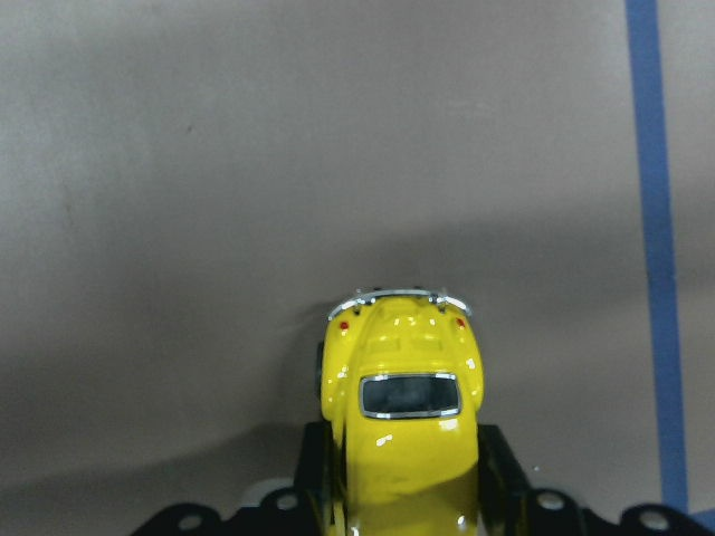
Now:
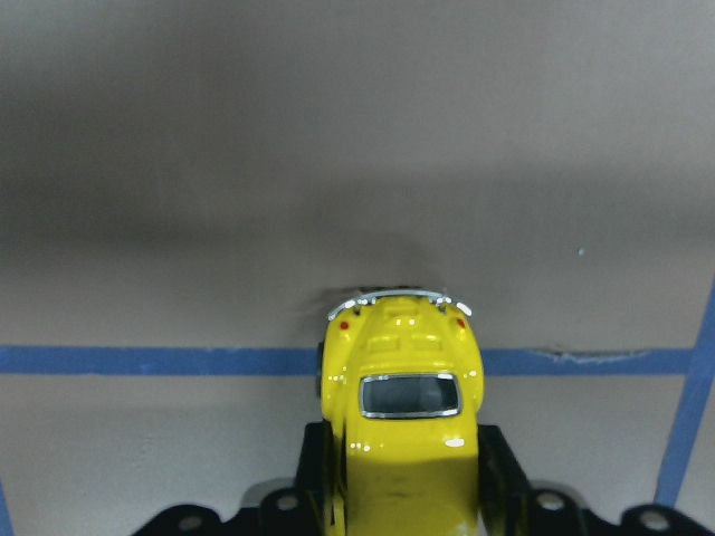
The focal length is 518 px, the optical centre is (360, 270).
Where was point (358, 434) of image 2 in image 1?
moved
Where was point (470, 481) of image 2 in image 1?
moved
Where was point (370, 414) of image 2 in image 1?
moved
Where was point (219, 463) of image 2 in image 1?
out of view
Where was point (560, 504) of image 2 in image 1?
on the gripper
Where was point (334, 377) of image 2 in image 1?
moved
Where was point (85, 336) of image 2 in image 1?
out of view
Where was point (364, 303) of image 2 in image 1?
moved
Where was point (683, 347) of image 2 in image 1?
hidden
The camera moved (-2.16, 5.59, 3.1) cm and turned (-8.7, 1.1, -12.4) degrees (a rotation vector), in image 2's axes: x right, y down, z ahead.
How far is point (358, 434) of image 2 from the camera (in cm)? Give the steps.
Match in image 1: it moved, so can't triangulate
Estimated depth ≈ 13.1 cm
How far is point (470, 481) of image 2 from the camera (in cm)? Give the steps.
Match in image 1: it moved, so can't triangulate
Estimated depth ≈ 12.8 cm
